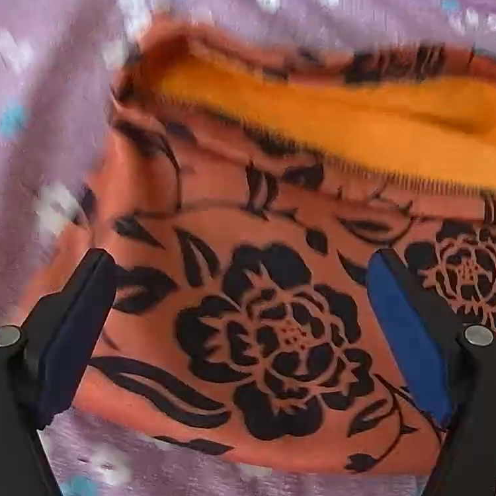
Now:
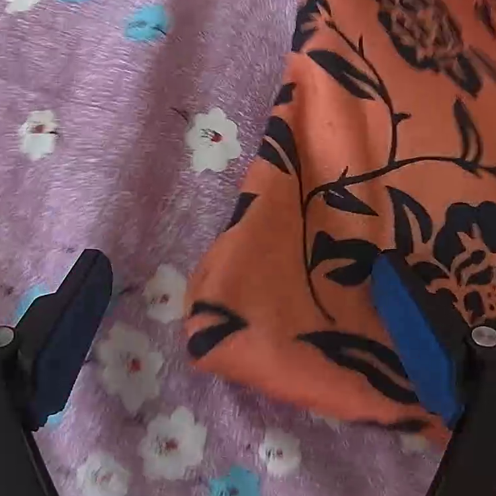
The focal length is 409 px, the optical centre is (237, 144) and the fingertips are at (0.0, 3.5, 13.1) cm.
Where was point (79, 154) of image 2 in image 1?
out of view
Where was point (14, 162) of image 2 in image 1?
out of view
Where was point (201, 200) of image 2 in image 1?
[40, 254]
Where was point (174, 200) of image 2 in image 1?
[24, 255]
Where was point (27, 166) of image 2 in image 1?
out of view
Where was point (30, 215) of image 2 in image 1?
out of view
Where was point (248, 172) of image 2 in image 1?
[65, 230]
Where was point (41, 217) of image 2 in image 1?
out of view
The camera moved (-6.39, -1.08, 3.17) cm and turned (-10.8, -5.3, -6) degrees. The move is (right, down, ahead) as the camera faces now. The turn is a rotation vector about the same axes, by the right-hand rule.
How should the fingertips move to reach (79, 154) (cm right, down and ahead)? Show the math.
Same point in image 1: out of view, so can't triangulate
Estimated depth ≈ 15.5 cm
Right of the camera ≈ -6.3 cm
Down from the camera ≈ 0.4 cm
Offset = (right, down, depth) − fingertips = (-6.3, 0.4, 15.5) − (0.0, 3.5, 13.1) = (-6.3, -3.1, 2.4) cm
Between the fingers? no
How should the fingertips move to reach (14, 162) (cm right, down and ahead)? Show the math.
Same point in image 1: out of view, so can't triangulate
Estimated depth ≈ 14.9 cm
Right of the camera ≈ -9.1 cm
Down from the camera ≈ 0.7 cm
Offset = (right, down, depth) − fingertips = (-9.1, 0.7, 14.9) − (0.0, 3.5, 13.1) = (-9.1, -2.8, 1.8) cm
Between the fingers? no
